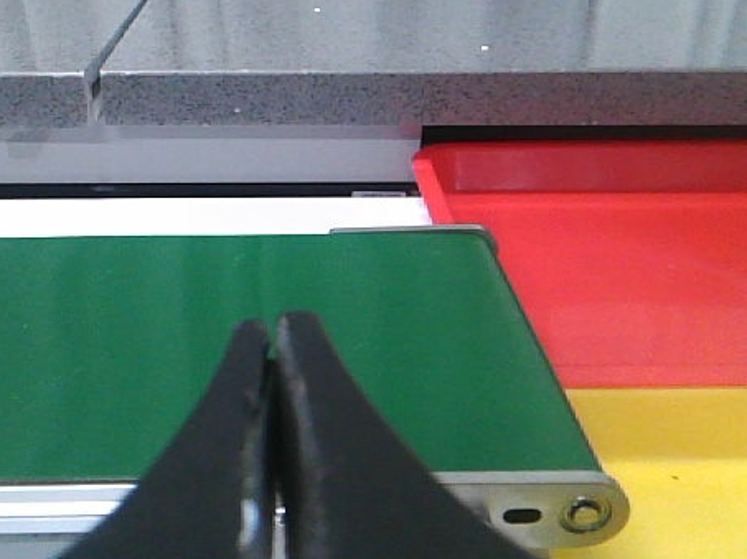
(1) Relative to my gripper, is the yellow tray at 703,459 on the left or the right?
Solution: The yellow tray at 703,459? right.
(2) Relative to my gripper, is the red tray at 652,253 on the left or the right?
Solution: The red tray at 652,253? right.
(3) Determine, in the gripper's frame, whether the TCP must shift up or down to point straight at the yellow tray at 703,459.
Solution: You'd move down.
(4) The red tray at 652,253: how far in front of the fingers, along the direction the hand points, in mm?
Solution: Looks like 334 millimetres.
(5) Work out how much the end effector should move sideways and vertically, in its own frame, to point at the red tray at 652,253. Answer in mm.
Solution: It's 228 millimetres to the right and 152 millimetres down.
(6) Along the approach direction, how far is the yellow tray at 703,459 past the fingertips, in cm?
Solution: 16.7 centimetres more.
